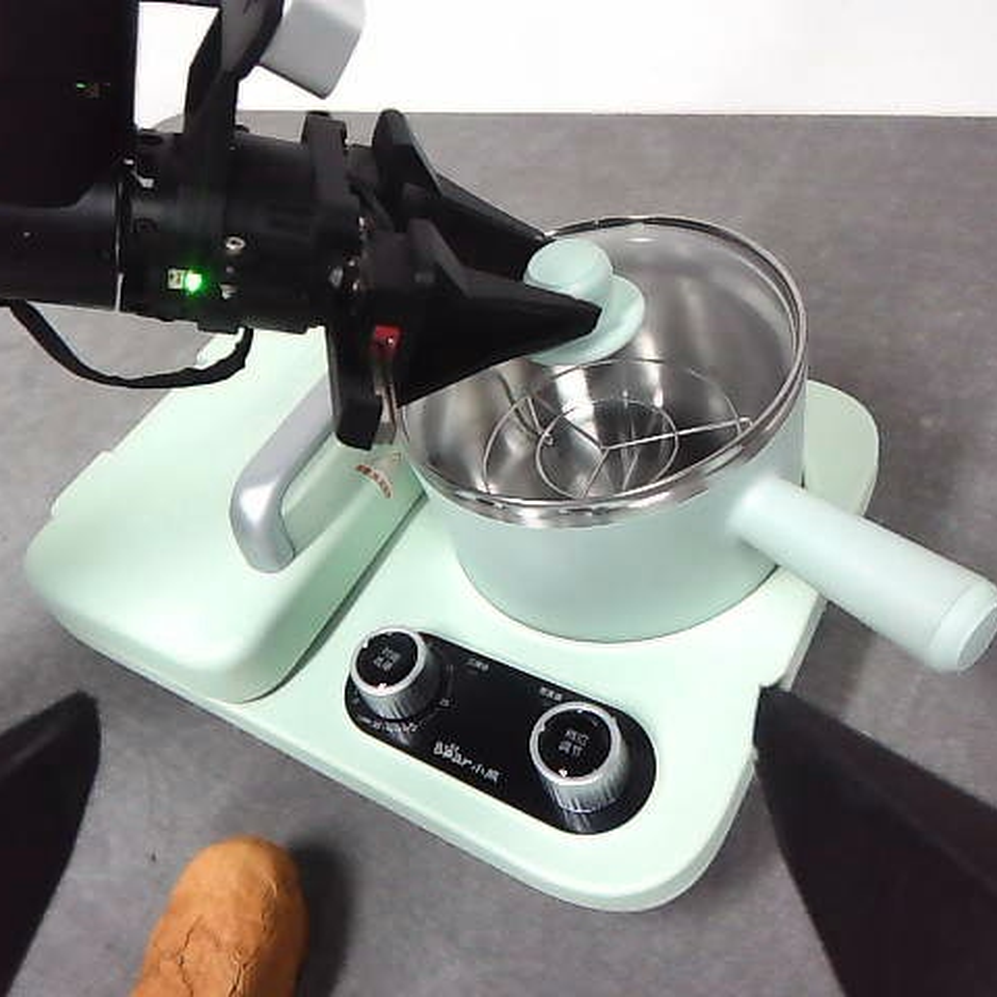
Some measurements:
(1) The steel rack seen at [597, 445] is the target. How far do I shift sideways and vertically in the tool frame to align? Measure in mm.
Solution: Right: 73 millimetres, down: 53 millimetres
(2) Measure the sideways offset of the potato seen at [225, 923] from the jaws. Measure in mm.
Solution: Left: 77 millimetres
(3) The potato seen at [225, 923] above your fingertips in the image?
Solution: No
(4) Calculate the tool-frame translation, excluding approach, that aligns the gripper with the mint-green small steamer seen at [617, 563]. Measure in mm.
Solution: Right: 69 millimetres, down: 73 millimetres
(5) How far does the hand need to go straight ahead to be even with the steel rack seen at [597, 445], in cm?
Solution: About 27.7 centimetres
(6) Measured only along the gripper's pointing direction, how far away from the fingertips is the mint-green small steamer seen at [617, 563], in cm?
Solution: About 20.2 centimetres
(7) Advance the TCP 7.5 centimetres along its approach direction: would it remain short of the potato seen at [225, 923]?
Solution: Yes
